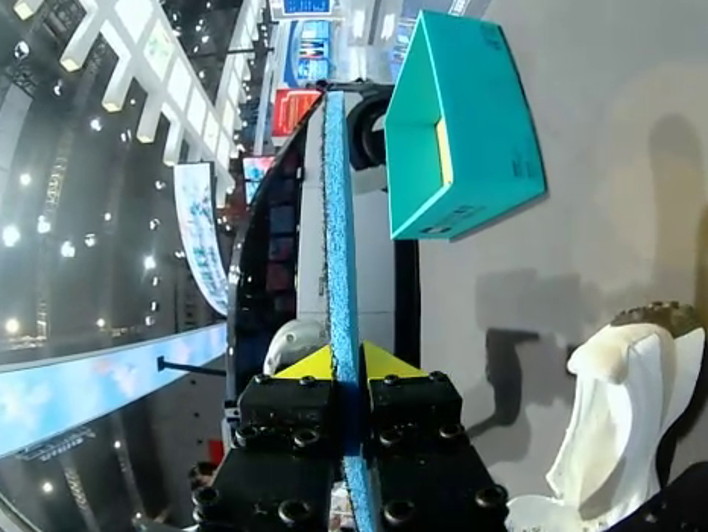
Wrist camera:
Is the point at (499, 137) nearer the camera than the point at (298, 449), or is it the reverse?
The point at (298, 449)

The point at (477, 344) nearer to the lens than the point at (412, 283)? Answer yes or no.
Yes

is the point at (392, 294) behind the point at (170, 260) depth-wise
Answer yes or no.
No

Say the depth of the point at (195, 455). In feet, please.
About 19.0 ft

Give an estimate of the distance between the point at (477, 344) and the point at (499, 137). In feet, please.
About 1.2 ft

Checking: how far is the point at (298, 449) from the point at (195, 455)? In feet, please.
About 26.3 ft

